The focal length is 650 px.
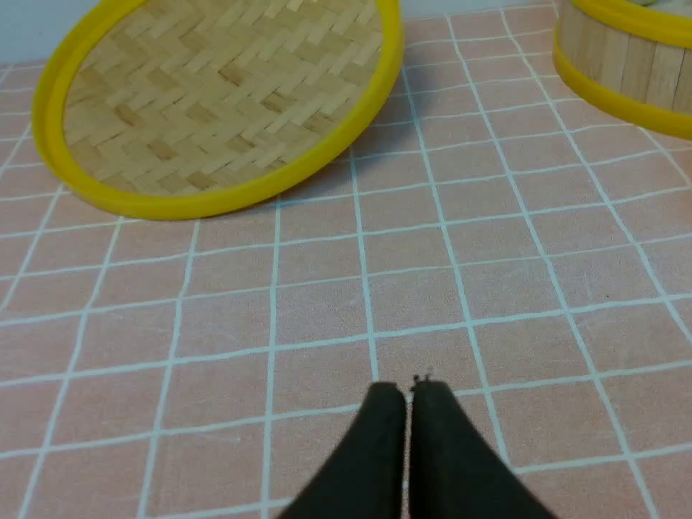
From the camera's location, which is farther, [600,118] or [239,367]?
[600,118]

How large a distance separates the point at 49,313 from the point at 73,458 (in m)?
0.10

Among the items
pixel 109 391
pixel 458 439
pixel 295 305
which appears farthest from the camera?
pixel 295 305

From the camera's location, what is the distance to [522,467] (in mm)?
251

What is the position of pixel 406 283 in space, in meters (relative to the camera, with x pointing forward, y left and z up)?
(0.332, -0.031, -0.012)

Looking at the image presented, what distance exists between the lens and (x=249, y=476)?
0.26m

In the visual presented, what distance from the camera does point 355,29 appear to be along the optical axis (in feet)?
1.45

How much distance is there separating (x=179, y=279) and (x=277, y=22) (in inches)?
8.61

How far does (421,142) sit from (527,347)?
18.5 cm

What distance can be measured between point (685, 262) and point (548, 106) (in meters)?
0.17

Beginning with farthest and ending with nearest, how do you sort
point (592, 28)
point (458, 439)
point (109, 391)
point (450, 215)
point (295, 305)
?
point (592, 28)
point (450, 215)
point (295, 305)
point (109, 391)
point (458, 439)

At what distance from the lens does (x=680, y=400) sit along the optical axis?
0.26 metres

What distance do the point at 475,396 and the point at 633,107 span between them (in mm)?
248

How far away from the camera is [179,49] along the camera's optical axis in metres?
0.48

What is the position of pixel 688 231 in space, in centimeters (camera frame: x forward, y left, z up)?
(33.8, -18.3, 1.5)

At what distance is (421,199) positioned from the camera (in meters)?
0.39

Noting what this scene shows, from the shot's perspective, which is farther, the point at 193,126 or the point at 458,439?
the point at 193,126

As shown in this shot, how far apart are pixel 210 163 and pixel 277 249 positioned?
8.8 centimetres

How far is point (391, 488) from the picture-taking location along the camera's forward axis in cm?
8.1

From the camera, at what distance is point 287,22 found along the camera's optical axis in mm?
470

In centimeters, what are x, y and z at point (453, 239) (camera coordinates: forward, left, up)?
(35.5, -5.9, 1.1)

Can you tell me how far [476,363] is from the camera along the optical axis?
290 millimetres
